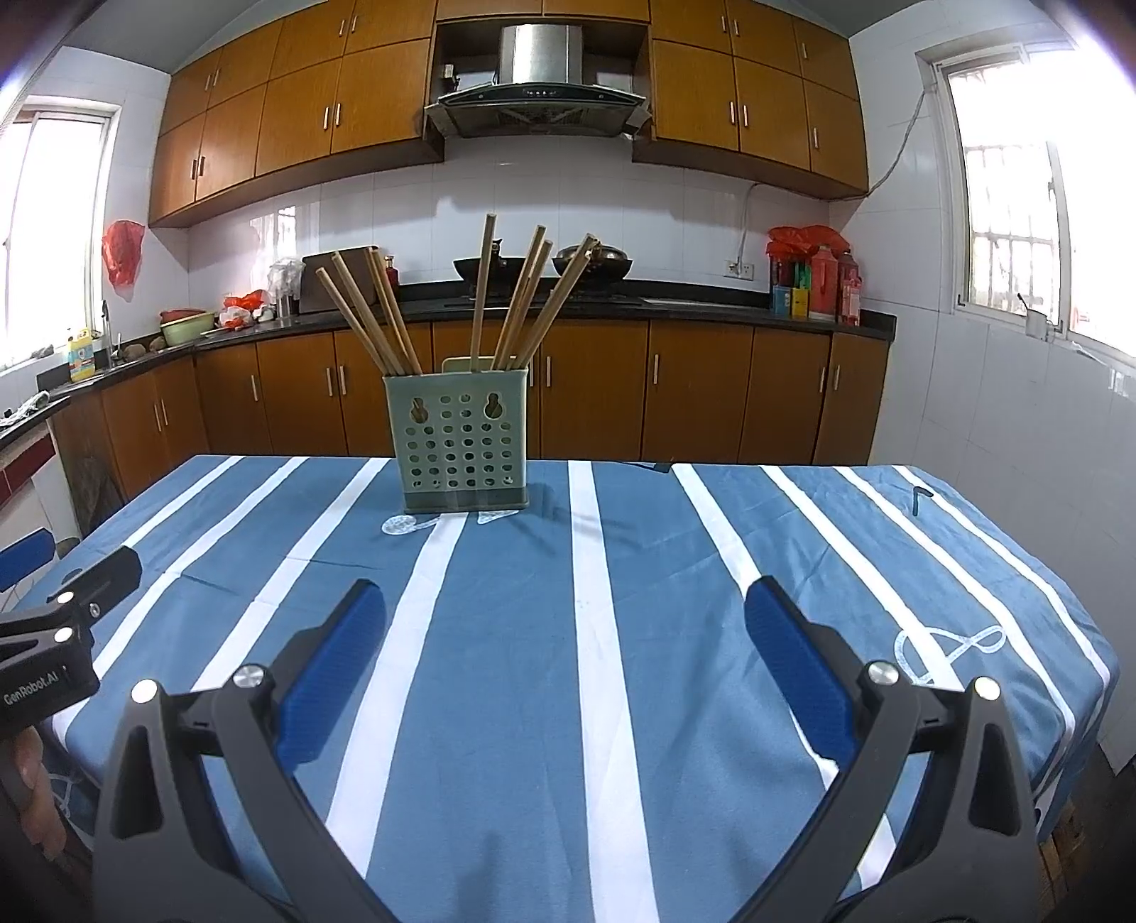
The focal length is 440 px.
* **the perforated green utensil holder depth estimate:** 39.6 centimetres
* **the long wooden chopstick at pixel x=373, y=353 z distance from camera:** 35.2 centimetres
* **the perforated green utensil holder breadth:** 12.8 centimetres
